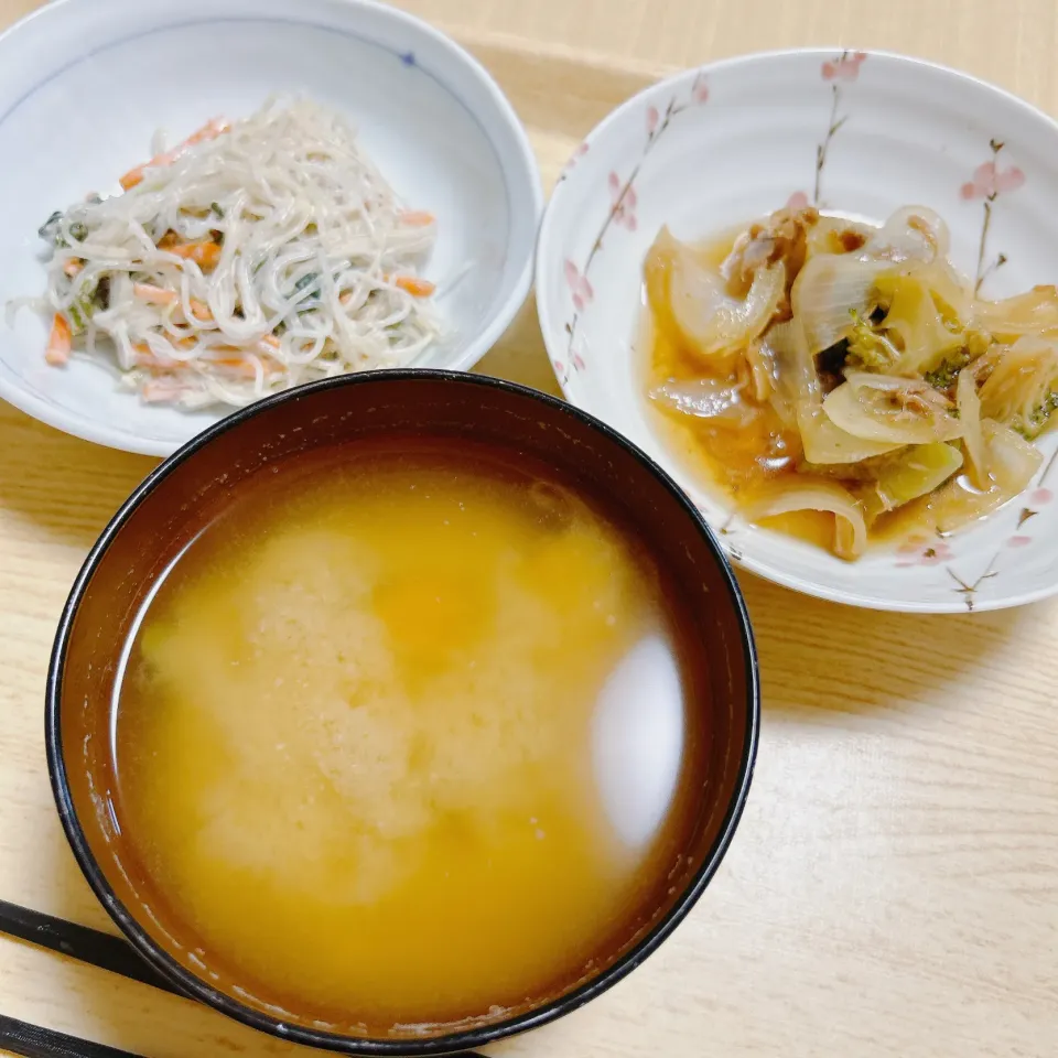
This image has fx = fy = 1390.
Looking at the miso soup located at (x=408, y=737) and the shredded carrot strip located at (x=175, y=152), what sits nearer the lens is the miso soup.
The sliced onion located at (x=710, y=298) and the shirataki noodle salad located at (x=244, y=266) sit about 10.3 centimeters from each other.
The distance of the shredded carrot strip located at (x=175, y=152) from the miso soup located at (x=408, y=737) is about 15.9 centimeters.
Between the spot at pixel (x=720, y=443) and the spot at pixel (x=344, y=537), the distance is 9.4 centimeters.
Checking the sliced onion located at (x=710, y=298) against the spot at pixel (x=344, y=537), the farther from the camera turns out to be the sliced onion located at (x=710, y=298).
